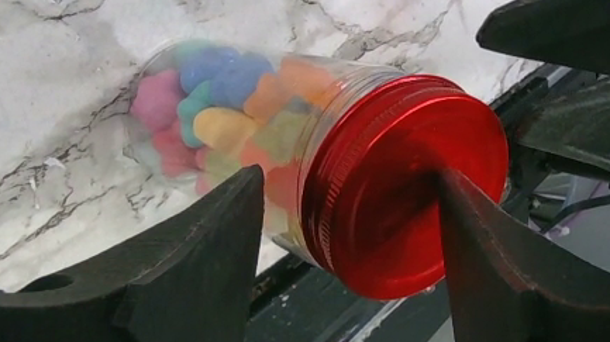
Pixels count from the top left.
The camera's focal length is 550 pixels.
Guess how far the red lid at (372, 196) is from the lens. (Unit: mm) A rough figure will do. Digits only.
137
